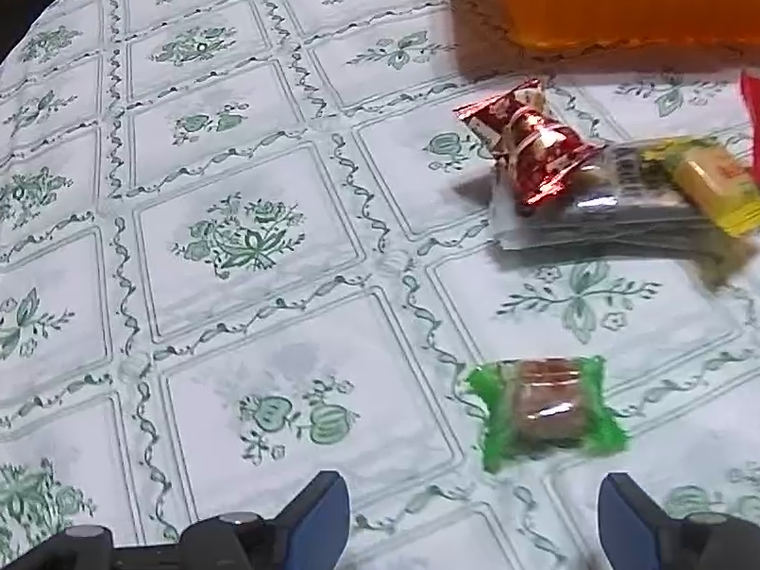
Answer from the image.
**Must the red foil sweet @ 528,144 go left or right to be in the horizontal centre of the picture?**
Left

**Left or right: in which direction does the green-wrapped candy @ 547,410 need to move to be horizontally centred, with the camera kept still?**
Left

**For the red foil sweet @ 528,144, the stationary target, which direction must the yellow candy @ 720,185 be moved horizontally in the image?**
Left

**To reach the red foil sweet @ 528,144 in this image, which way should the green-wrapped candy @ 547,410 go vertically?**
Up

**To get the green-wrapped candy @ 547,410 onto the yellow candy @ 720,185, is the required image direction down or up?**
Up

